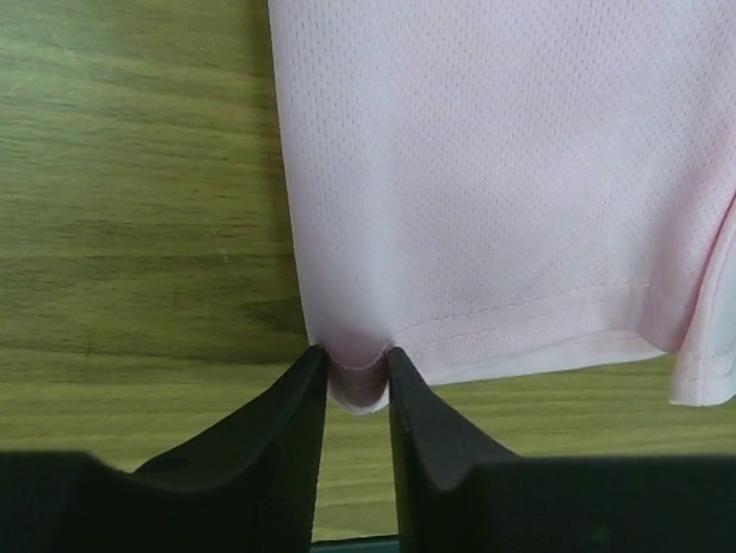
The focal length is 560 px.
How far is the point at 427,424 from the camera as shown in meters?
0.091

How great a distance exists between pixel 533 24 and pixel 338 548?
19.4 cm

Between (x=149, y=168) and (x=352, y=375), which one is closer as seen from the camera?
(x=149, y=168)

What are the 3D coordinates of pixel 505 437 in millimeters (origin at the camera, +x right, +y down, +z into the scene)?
(50, 58, 199)

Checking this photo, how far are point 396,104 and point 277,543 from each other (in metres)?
0.085

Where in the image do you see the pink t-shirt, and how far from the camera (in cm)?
[531,158], 12.7 cm

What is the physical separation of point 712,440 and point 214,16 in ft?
0.835

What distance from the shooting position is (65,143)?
0.108 metres

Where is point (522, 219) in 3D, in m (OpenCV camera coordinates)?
(0.038, -0.014, 0.136)

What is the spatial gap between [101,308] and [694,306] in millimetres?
156

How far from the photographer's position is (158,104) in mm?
107

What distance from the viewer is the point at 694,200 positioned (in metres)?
0.141

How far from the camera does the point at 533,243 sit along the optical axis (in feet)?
0.464

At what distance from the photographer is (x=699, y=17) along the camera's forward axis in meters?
0.116

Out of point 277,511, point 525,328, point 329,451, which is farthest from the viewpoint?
point 329,451

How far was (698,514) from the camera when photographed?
30 mm

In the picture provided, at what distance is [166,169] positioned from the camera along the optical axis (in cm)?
11.5

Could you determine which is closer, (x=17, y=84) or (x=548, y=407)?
(x=17, y=84)
